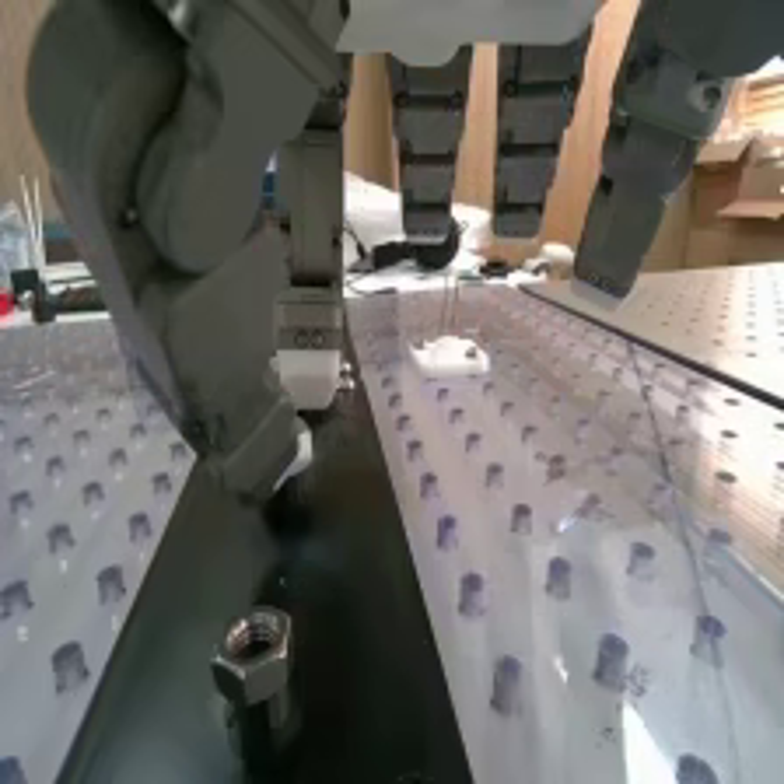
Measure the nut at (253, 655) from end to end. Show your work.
Actual size ≈ 1.2 cm
Edge pixels: (223, 643), (288, 669)
Size in the image = √((288 - 223)² + (669 - 643)²) = 70 px
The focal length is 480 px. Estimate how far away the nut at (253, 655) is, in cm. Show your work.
Depth = focal length · actual size / size in the image = 480 · 1.2 / 70 = 8.2 cm
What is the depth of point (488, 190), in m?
2.66
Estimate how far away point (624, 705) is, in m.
0.10
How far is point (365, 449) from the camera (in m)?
0.18
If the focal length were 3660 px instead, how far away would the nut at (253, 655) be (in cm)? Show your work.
Depth = focal length · actual size / size in the image = 3660 · 1.2 / 70 = 62.7 cm
